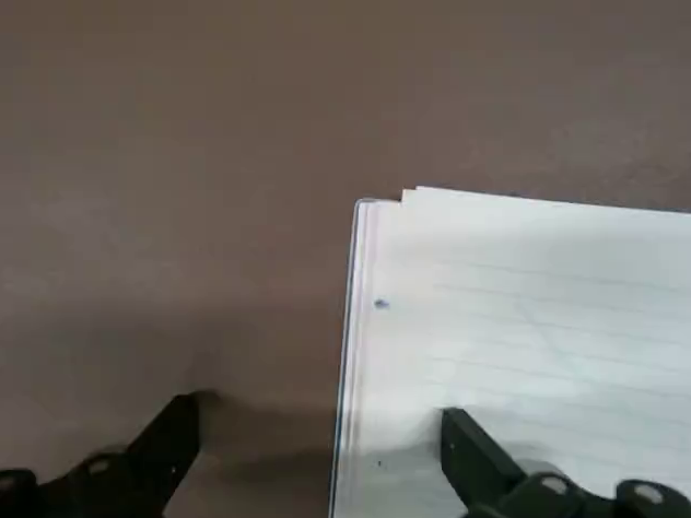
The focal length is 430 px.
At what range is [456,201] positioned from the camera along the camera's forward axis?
0.139m

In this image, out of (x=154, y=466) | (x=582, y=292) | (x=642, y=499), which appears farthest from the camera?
(x=582, y=292)

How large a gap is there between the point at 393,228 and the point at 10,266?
142 millimetres

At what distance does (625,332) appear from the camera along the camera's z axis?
0.132 metres

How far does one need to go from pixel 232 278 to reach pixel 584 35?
14.5 cm

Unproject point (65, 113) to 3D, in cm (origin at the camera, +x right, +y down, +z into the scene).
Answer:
(-10.3, -5.4, 15.6)

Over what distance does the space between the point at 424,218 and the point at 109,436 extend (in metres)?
0.138

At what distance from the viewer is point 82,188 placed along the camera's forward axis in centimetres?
15.5

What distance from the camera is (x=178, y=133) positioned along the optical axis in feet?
0.501

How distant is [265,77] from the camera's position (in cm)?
15.0

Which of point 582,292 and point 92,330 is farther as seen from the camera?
point 92,330

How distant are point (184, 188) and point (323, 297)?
0.063m

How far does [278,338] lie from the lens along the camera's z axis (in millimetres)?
148

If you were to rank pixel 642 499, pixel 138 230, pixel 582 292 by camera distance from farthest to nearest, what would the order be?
pixel 138 230
pixel 582 292
pixel 642 499

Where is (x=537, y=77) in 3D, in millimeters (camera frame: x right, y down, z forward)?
(64, -61, 142)

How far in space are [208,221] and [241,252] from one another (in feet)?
0.054

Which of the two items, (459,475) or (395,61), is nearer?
(459,475)

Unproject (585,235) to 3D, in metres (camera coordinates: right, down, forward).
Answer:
(0.076, -0.007, 0.133)

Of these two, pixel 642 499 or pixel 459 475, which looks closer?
pixel 642 499

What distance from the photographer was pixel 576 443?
0.133 meters

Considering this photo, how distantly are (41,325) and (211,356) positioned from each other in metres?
0.066

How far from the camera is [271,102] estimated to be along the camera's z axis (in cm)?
15.0

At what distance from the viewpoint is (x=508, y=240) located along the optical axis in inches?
5.35
